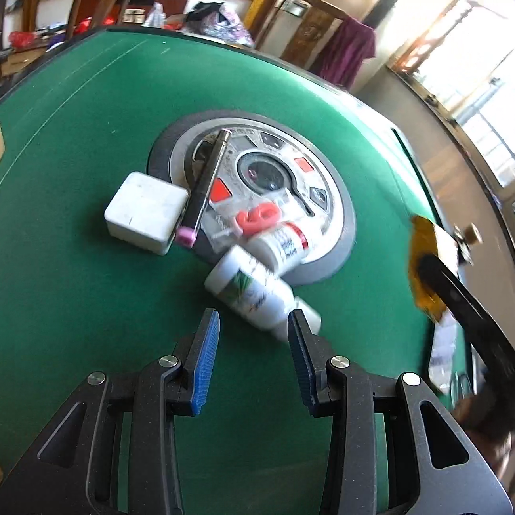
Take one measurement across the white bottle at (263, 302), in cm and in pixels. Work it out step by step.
Physical size ≈ 3.6 cm
Opposite edges: (248, 322), (282, 279)
Size in the image = √((282 - 248)² + (322 - 279)²) = 55 px
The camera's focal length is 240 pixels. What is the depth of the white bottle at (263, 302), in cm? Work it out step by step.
Depth = focal length · physical size / size in the image = 240 · 3.6 / 55 = 15.7 cm
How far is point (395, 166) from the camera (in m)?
0.41
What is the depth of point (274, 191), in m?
0.23
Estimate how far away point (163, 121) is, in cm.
22.2
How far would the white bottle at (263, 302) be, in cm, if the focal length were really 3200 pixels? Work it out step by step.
Depth = focal length · physical size / size in the image = 3200 · 3.6 / 55 = 209.5 cm
